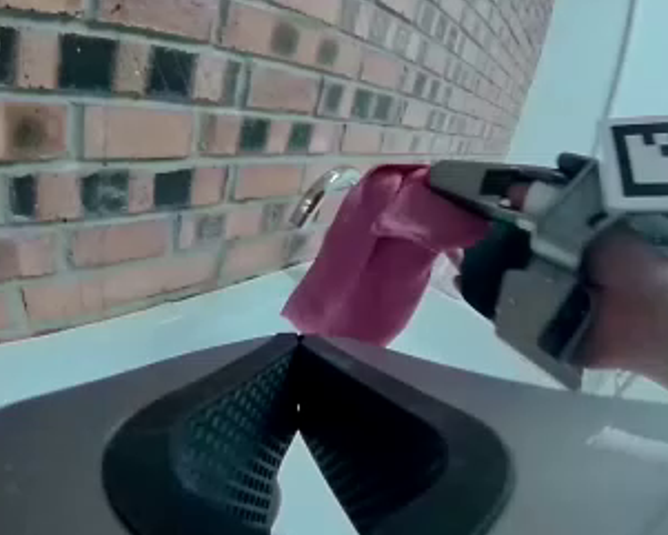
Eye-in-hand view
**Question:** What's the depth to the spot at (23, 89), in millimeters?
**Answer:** 162 mm, roughly.

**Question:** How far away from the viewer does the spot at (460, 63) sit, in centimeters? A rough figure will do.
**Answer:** 65 cm from the camera.

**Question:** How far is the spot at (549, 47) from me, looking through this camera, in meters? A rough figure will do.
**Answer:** The camera is 1.19 m from the spot at (549, 47).

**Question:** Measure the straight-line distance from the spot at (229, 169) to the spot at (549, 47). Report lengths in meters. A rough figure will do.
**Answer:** Best guess: 1.63 m.

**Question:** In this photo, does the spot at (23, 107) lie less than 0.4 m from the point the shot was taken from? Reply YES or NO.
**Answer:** YES.

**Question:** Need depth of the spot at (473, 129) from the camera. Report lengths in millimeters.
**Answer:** It's about 933 mm away.

